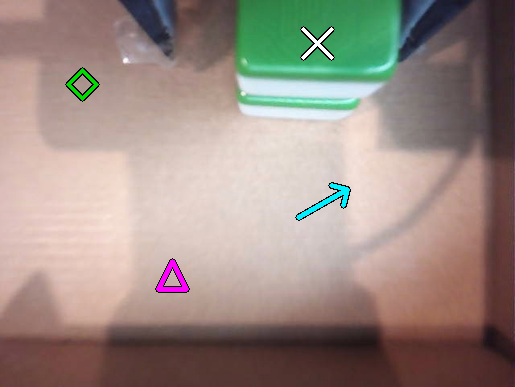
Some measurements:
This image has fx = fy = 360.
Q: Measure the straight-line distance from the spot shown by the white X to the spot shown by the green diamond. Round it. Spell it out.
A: Eight centimetres.
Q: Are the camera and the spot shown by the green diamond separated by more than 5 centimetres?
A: Yes.
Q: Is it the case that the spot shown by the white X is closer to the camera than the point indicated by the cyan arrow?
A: Yes.
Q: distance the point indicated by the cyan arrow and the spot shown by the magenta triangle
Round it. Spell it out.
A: Six centimetres.
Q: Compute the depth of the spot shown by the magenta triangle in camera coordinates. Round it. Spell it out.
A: Eleven centimetres.
